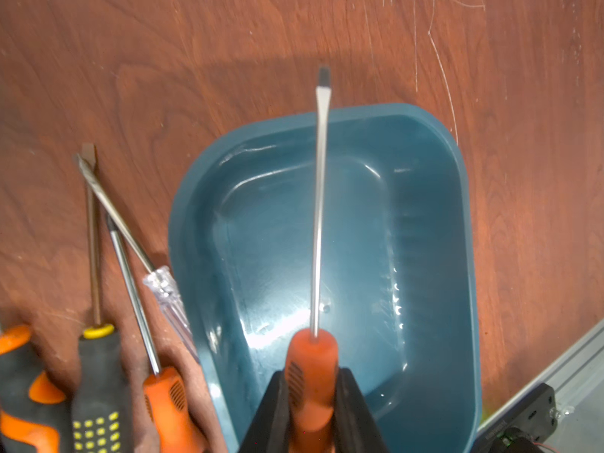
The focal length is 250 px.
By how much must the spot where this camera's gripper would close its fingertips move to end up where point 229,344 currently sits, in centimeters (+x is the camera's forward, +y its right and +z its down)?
(6.9, -5.1, 1.9)

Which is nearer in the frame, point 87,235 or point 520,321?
point 87,235

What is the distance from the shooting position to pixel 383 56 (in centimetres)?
19.2

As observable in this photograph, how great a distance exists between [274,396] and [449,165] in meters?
0.159

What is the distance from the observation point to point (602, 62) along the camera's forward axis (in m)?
0.275

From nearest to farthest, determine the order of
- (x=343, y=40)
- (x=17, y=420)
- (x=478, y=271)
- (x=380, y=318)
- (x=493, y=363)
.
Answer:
(x=17, y=420)
(x=343, y=40)
(x=380, y=318)
(x=478, y=271)
(x=493, y=363)

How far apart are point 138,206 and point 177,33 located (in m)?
0.098

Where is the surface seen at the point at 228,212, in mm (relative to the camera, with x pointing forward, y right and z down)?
(170, -48, -8)

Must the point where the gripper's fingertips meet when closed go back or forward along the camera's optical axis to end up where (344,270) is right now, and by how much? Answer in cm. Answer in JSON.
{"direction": "forward", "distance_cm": 10.2}

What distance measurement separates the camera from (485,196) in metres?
0.241

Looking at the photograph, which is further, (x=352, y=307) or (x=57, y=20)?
(x=352, y=307)

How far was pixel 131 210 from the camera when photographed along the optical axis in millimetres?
156

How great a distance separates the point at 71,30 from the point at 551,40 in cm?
39.7

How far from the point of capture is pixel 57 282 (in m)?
0.151

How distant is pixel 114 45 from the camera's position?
14.6 centimetres

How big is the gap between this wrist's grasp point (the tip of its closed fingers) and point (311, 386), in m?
0.031

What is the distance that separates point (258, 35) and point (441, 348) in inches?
10.05

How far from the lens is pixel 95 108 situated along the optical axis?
14.7 cm

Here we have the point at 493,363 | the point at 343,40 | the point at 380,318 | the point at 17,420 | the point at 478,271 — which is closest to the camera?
the point at 17,420

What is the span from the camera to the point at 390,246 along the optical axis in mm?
207

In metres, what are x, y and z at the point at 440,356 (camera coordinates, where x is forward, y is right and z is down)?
(0.203, 0.115, 0.101)

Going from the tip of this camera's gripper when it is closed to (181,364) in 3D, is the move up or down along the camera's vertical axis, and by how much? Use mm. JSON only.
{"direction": "down", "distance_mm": 36}

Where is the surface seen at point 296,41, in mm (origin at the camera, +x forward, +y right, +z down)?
(173, -3, -117)

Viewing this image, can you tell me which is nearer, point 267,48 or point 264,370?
point 267,48

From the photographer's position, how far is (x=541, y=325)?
29.7 cm

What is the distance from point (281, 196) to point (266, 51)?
0.089 metres

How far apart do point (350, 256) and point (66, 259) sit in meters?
0.177
